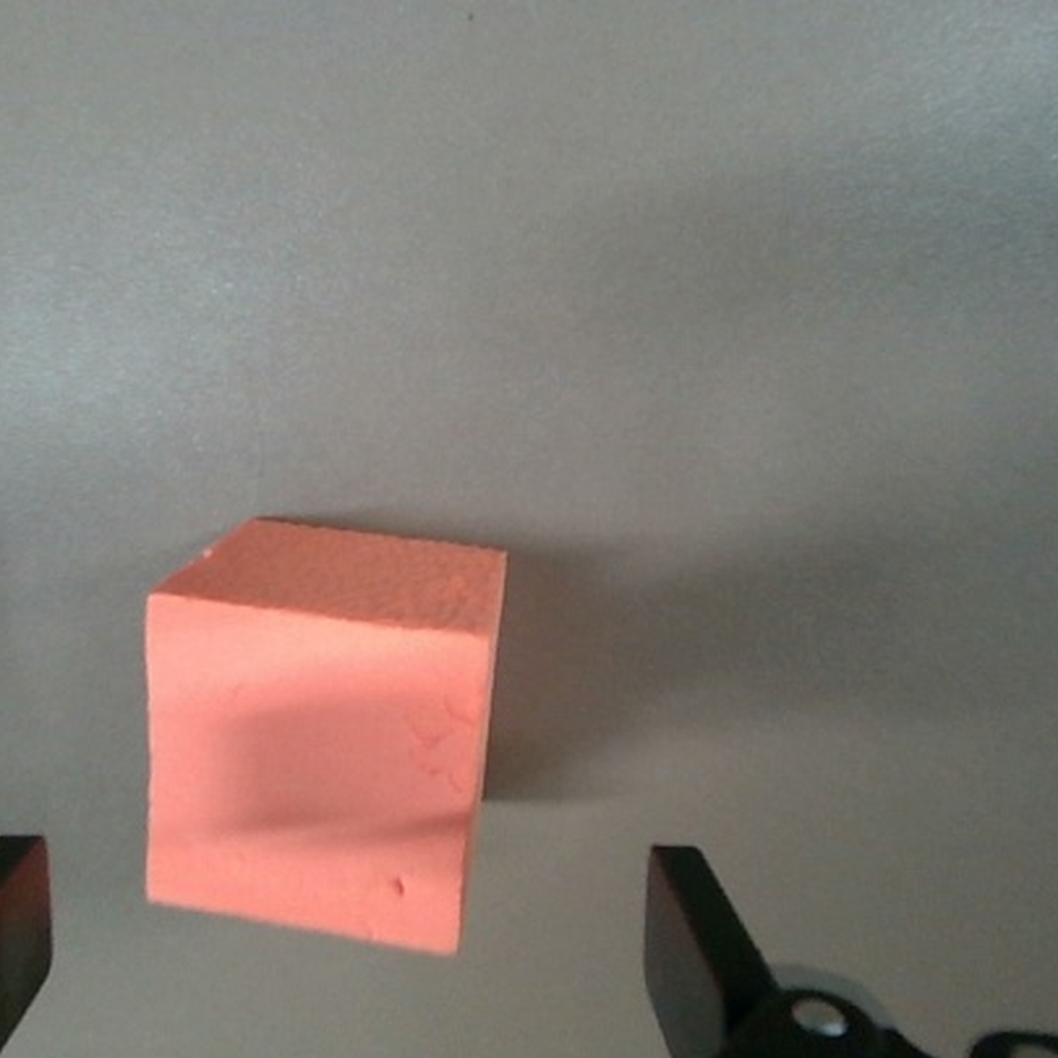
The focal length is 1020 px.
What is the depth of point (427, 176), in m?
0.210
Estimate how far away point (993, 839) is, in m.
0.224
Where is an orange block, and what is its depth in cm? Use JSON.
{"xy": [322, 730], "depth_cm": 17.6}
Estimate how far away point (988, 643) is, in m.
0.215
